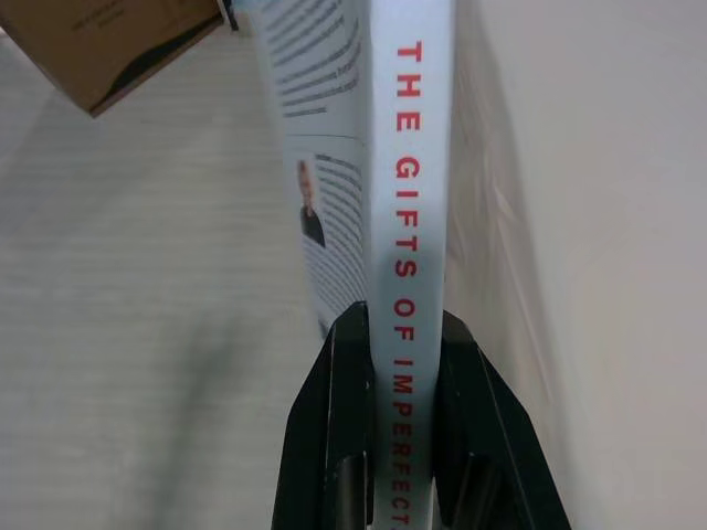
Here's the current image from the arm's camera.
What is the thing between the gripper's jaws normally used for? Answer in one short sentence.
It is a book, which is normally used for reading.
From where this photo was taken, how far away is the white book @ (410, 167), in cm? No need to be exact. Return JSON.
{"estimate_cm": 7}
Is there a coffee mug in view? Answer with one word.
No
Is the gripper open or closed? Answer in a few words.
Closed around a book
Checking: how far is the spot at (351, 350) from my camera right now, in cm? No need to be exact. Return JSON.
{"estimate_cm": 8}
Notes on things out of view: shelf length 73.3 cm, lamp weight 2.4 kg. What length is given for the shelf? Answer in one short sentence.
The shelf's length is given as 73.3 cm.
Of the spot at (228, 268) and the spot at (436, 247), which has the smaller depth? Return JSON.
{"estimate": "spot at (436, 247)"}
